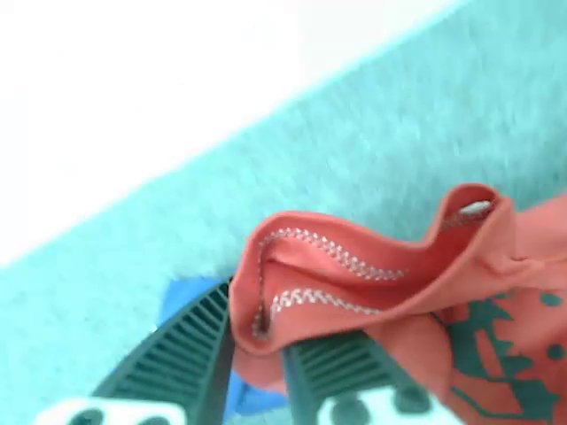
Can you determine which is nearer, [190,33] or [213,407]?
[213,407]

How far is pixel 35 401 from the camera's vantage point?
15.07 inches

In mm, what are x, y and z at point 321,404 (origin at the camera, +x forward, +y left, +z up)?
(79, -8, -38)

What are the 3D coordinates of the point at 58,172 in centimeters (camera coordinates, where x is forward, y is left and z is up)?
(43.0, 23.9, 4.4)

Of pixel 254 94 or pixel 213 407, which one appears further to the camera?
pixel 254 94

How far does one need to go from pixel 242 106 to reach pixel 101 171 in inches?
6.80

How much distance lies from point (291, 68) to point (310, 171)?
118mm

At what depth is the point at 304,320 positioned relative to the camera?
107 mm

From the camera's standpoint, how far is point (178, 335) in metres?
0.100

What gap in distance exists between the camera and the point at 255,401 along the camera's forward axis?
30.0 centimetres

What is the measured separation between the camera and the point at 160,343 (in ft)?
0.317

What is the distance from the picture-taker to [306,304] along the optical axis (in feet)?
0.370

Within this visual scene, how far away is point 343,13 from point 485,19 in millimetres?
152

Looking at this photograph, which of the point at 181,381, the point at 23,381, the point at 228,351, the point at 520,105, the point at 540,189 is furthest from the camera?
the point at 23,381

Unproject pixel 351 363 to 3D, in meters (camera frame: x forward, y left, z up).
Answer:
(0.092, -0.016, -0.034)

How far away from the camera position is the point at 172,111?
422mm

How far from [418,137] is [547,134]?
10.4 centimetres

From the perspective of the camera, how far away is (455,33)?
16.71 inches

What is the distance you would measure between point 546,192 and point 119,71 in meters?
0.384

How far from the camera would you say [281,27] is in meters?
0.395

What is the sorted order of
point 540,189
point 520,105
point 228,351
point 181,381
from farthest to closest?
point 520,105
point 540,189
point 228,351
point 181,381

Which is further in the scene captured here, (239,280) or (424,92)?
(424,92)

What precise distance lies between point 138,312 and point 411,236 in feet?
0.876
